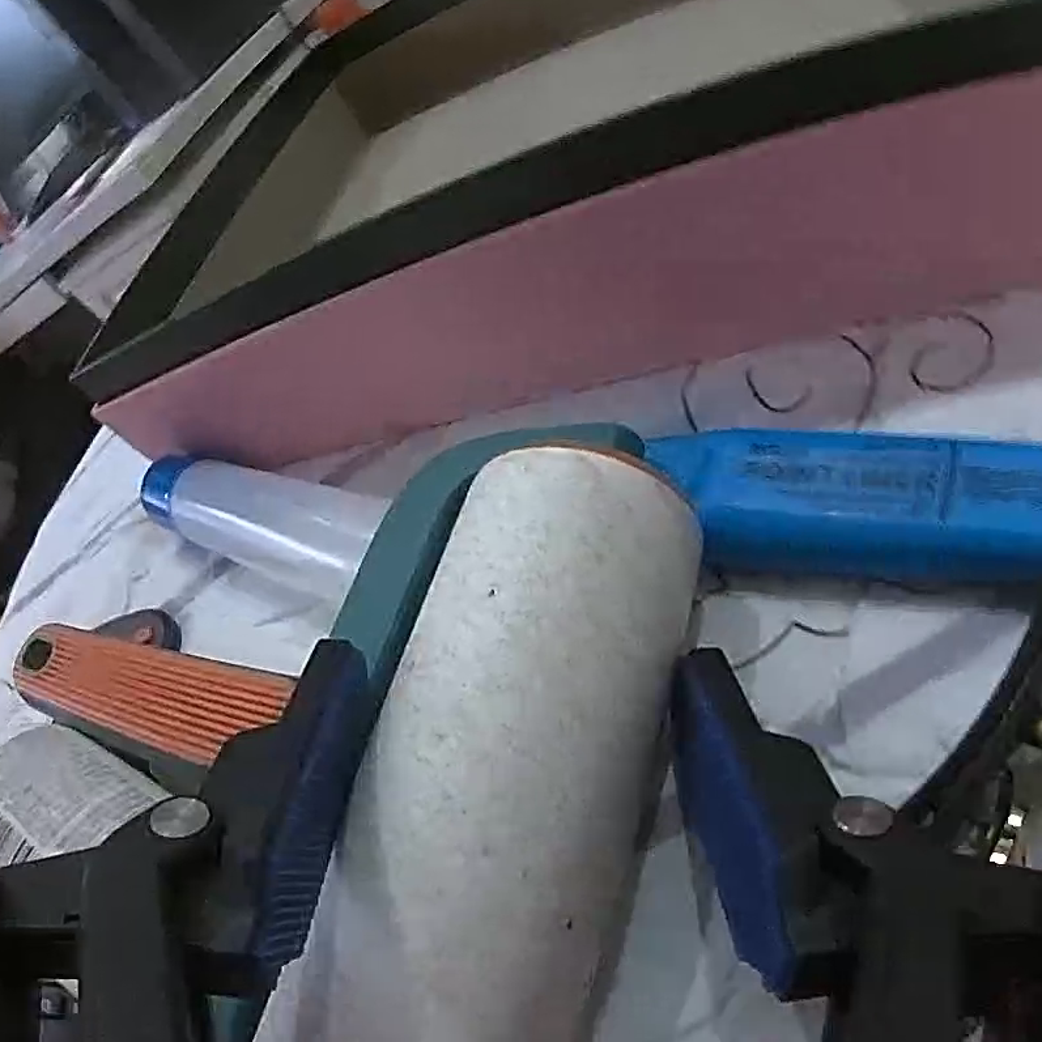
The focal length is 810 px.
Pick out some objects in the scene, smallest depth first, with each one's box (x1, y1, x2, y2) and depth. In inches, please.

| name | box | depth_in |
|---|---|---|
| orange striped object | [13, 625, 295, 766] | 5.4 |
| clear plastic bottle | [140, 455, 388, 603] | 6.8 |

